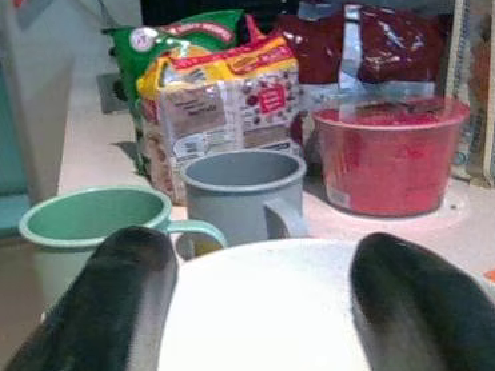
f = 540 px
Q1. Turning the picture 90 degrees clockwise into portrait, which half would hold the pale green cup, the bottom or top?
A1. top

Q2. To put the pale green cup at the image centre by turning the camera, should the camera turn left or right?
A2. left

